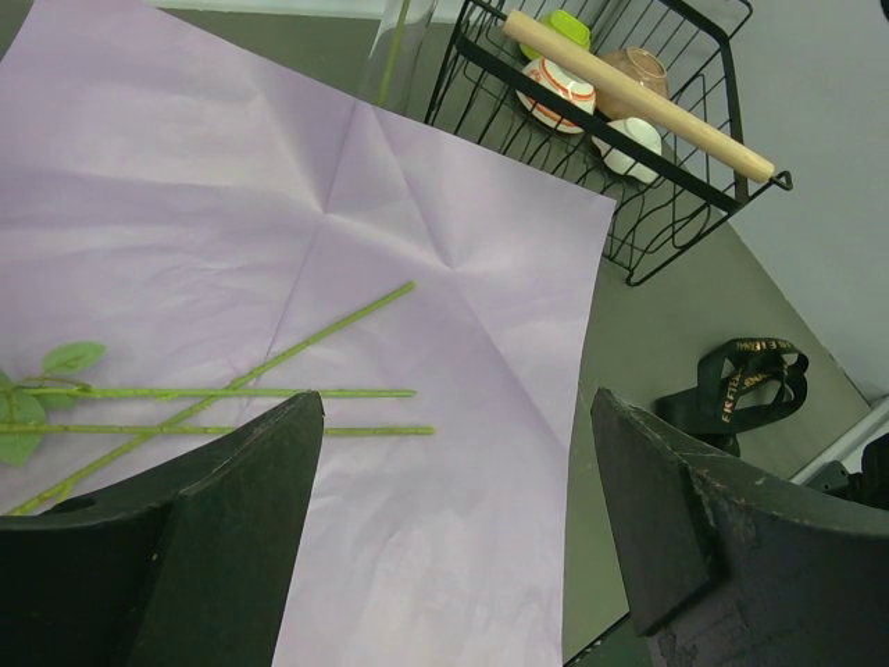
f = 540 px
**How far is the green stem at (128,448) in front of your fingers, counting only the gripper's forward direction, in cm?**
8.3cm

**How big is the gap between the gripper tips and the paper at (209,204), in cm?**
39.1cm

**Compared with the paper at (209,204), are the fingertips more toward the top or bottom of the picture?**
bottom

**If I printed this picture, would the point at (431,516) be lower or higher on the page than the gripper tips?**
lower

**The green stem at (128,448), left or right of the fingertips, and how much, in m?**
left 0.209m

